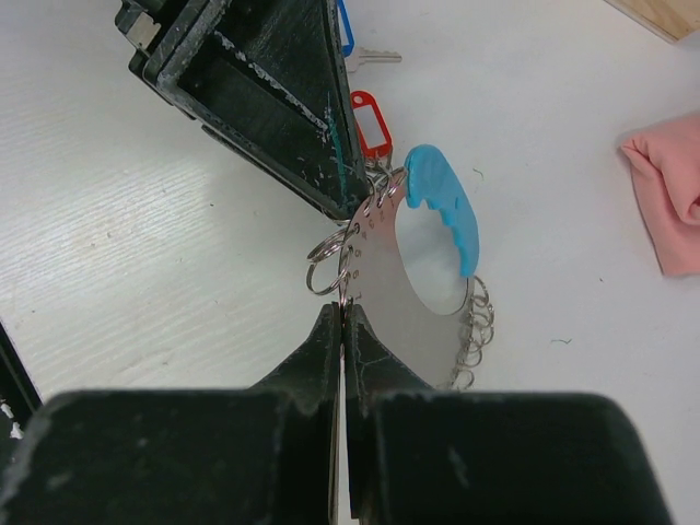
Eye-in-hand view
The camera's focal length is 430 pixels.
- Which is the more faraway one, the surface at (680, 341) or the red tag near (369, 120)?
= surface at (680, 341)
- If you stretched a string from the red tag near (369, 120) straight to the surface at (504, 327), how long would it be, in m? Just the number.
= 0.170
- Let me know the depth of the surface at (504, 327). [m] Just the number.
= 0.297
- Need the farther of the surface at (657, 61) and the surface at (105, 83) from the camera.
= surface at (657, 61)
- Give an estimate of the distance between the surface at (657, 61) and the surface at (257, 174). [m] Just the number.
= 0.344
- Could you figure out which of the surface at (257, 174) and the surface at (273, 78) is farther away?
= surface at (257, 174)
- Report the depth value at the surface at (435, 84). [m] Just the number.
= 0.303
